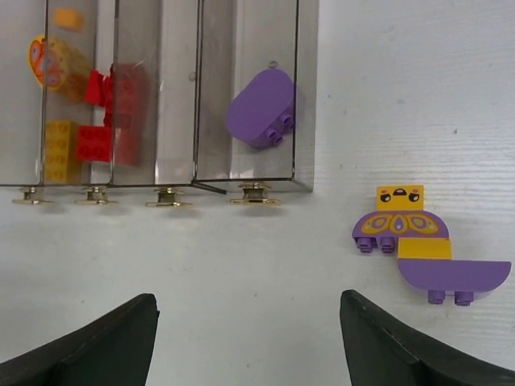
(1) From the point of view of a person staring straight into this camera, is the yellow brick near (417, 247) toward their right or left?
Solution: Left.
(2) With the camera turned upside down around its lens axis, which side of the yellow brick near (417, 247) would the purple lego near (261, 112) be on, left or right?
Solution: Right.
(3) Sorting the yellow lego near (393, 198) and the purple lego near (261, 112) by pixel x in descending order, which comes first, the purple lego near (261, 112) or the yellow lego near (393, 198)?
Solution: The yellow lego.
